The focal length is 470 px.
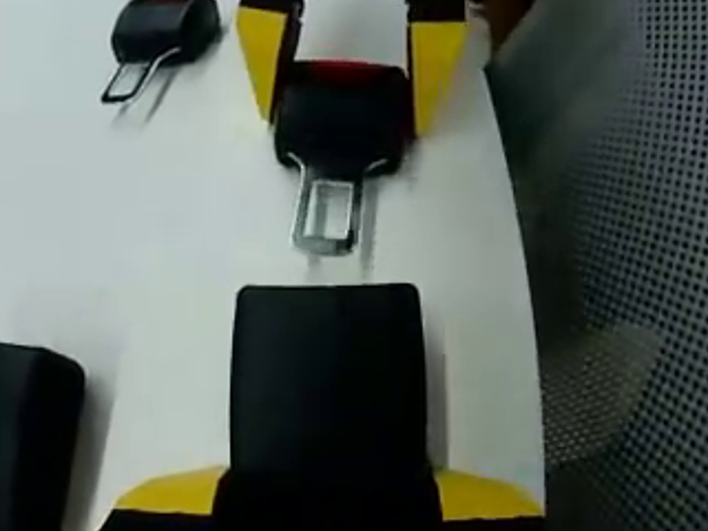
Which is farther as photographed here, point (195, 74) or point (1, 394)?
point (195, 74)

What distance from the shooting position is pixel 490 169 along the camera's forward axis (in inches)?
7.38

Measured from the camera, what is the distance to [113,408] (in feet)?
0.444

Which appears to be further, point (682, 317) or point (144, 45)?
point (144, 45)

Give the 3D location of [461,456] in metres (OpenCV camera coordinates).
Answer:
(0.034, 0.059, 0.134)

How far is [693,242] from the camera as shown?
0.129m

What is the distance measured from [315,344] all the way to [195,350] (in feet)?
0.170

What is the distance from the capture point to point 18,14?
0.843 ft

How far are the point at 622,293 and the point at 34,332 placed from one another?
22.2 centimetres

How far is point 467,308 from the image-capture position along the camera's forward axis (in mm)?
158

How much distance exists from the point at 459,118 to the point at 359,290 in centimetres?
11.5

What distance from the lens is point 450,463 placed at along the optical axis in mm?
133

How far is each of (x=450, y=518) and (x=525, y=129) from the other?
187 millimetres

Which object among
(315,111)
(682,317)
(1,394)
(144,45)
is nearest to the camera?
(1,394)

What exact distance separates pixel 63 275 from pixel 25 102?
0.127 metres

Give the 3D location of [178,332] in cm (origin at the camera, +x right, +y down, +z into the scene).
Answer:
(-5.9, 2.3, 14.9)

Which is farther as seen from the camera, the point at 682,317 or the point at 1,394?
the point at 682,317

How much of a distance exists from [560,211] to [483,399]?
0.096 m

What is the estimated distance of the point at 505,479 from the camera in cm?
13.1

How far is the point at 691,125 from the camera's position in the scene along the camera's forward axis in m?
0.130

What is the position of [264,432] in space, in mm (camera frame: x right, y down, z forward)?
(-21, 41, 108)

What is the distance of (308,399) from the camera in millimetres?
112

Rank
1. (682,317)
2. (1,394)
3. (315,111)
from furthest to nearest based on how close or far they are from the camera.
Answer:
(315,111) > (682,317) > (1,394)
